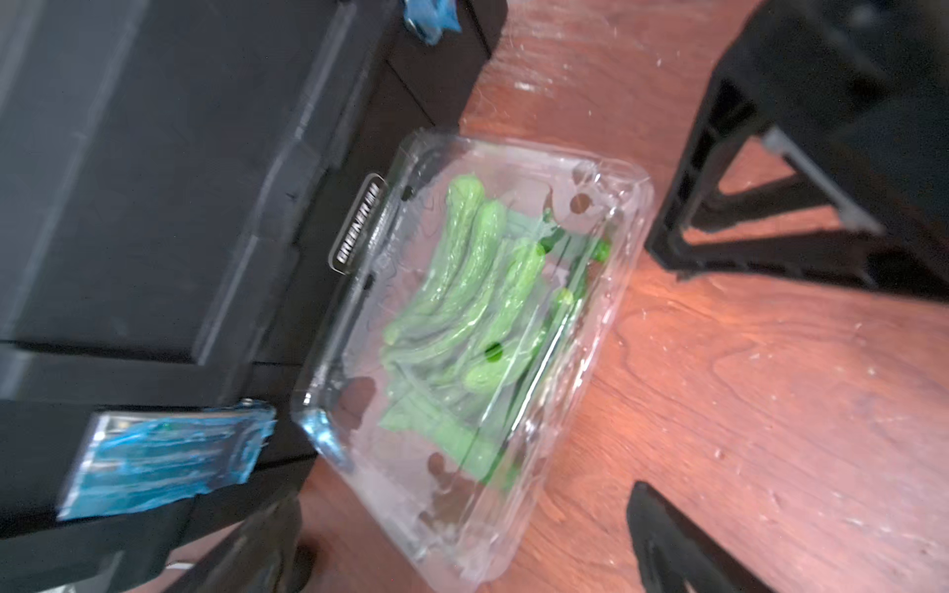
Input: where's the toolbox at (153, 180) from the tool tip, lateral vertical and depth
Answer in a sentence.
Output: In the tool frame, the toolbox at (153, 180) is offset from the fingertips by 113 millimetres to the left, 72 millimetres up and 64 millimetres forward.
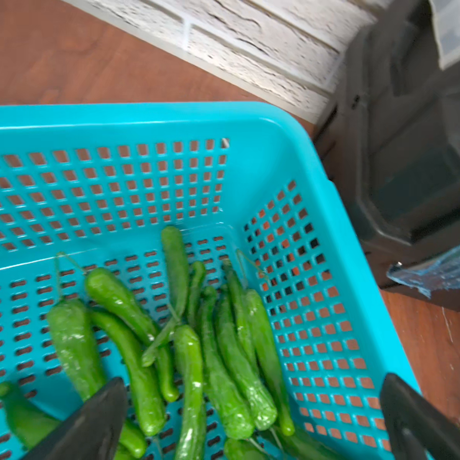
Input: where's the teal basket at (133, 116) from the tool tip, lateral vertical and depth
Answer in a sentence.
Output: In the tool frame, the teal basket at (133, 116) is offset from the fingertips by 68 millimetres to the left, 79 millimetres up and 92 millimetres forward.
